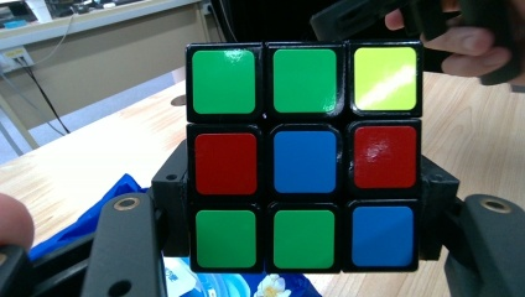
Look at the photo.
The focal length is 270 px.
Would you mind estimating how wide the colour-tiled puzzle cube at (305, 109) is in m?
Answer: ~0.060 m
